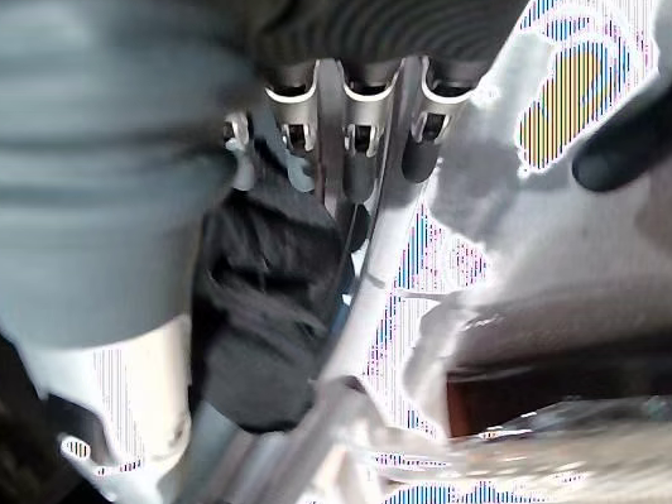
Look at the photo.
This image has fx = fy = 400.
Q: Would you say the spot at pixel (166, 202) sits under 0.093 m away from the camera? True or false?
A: True.
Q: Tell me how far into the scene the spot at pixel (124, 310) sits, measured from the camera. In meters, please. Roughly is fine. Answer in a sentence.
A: In camera coordinates, the spot at pixel (124, 310) has a depth of 0.07 m.
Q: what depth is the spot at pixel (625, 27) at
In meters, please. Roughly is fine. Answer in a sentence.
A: The distance between the lens and the spot at pixel (625, 27) is 0.53 m.
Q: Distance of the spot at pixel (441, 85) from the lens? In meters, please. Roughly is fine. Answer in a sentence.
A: From where the picture was taken, the spot at pixel (441, 85) is about 0.11 m away.
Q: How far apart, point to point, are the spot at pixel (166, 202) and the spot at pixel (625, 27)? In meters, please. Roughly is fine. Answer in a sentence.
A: A string stretched from the spot at pixel (166, 202) to the spot at pixel (625, 27) would measure 0.65 m.
